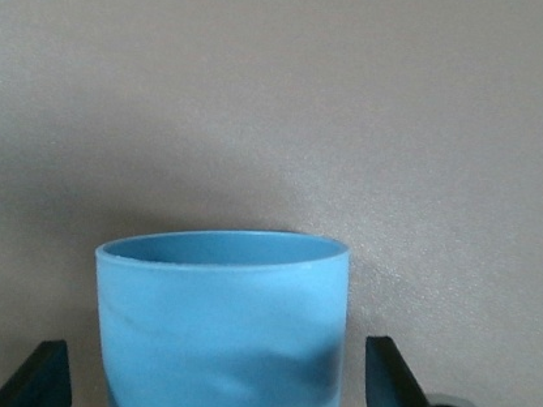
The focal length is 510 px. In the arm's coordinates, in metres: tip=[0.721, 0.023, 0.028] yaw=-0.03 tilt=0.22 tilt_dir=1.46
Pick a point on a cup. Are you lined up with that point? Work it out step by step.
Cup: at (221, 322)
Going straight down, the gripper lands at: (219, 355)
Error right in the image ≈ 0.002 m
Error up in the image ≈ 0.017 m
Image right, in the arm's axes = (cos(yaw), sin(yaw)) = (cos(-0.03), sin(-0.03)) = (1.000, -0.030)
Image up, in the arm's axes = (-sin(yaw), cos(yaw)) = (0.030, 1.000)
Move = error right × image right + error up × image up = 0.002 × (1.000, -0.030) + 0.017 × (0.030, 1.000) = (0.003, 0.017) m
Target = tip + move = (0.721, 0.023) + (0.003, 0.017) = (0.724, 0.040) m
Distance to move = √(0.003² + 0.017²) = 0.017 m
Lined up (within 0.02 m)? 0.017 < 0.02, so yes
